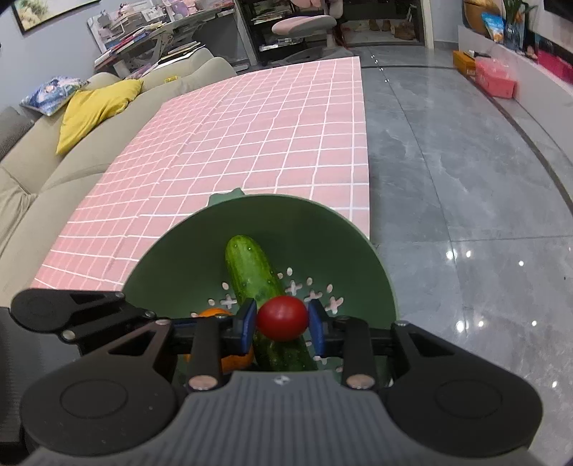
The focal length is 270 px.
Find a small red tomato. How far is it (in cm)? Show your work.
Location: (282, 318)
Opposite edges: (282, 295), (282, 341)
Size in pixels = 341 - 295 = 46 px
Real size: about 2.4 cm
Depth = focal length * real size / size in pixels = 270 * 2.4 / 46 = 14.1 cm
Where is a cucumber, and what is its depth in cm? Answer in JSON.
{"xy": [249, 269], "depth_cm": 19.0}
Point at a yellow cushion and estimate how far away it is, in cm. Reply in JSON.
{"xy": [93, 108], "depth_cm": 91.8}
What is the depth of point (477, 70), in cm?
110.2
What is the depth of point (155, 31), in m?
1.075
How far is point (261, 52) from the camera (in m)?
2.092
